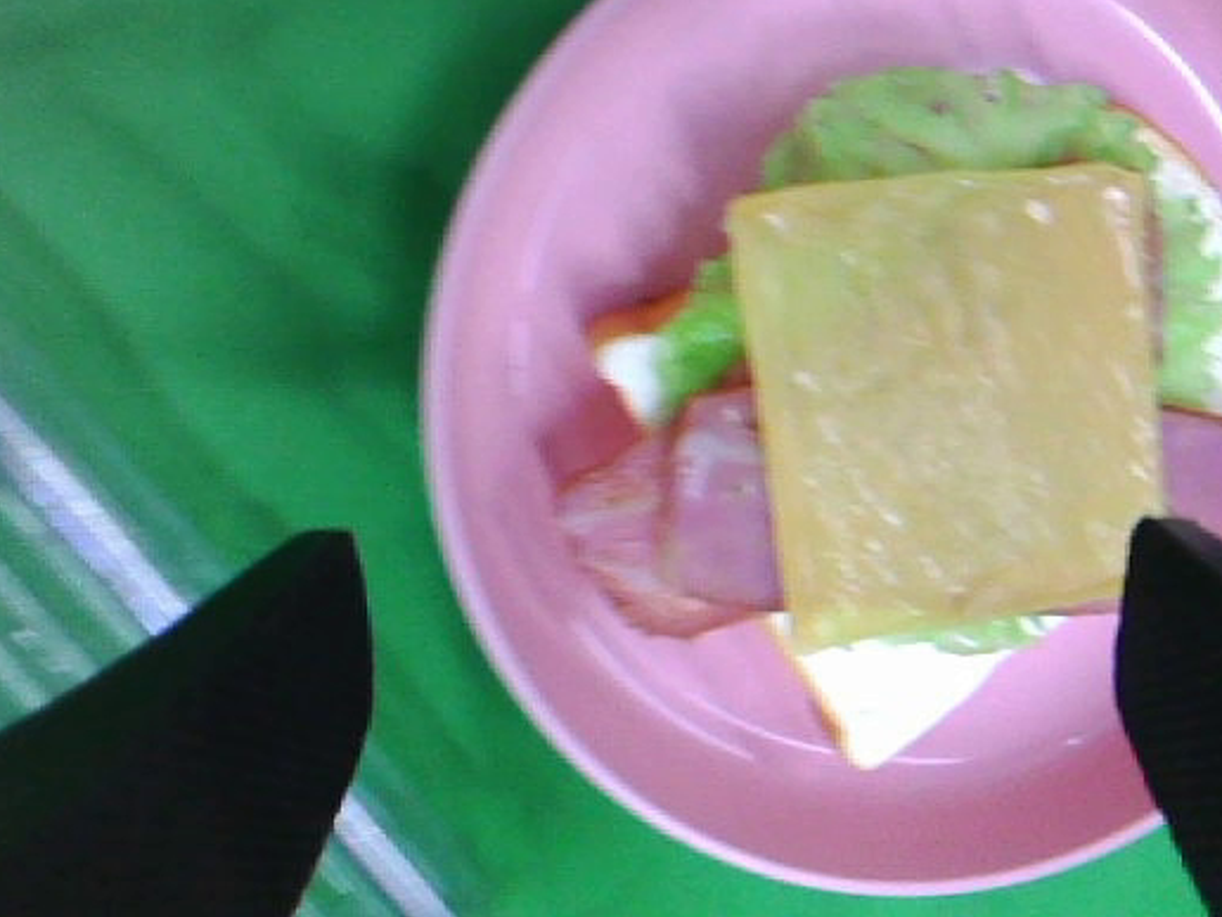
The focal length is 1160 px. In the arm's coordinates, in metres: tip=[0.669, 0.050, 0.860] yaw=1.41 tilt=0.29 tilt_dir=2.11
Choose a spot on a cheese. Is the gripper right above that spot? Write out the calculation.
Cheese: pixel (960, 399)
Where the gripper would land: (607, 368)
Error right in the picture ~ 0.068 m
Error up in the picture ~ -0.005 m
Picture right, in the arm's axes = (cos(yaw), sin(yaw)) = (cos(1.41), sin(1.41)) = (0.160, 0.987)
Picture up, in the arm's axes = (-sin(yaw), cos(yaw)) = (-0.987, 0.160)
Move = error right * picture right + error up * picture up = 0.068 * (0.160, 0.987) + (-0.005) * (-0.987, 0.160) = (0.016, 0.066) m
Target = tip + move = (0.669, 0.050) + (0.016, 0.066) = (0.685, 0.116) m
Length of the move = sqrt(0.016**2 + 0.066**2) = 0.068 m
Lined up (within 0.02 m)? 0.068 >= 0.02, so no
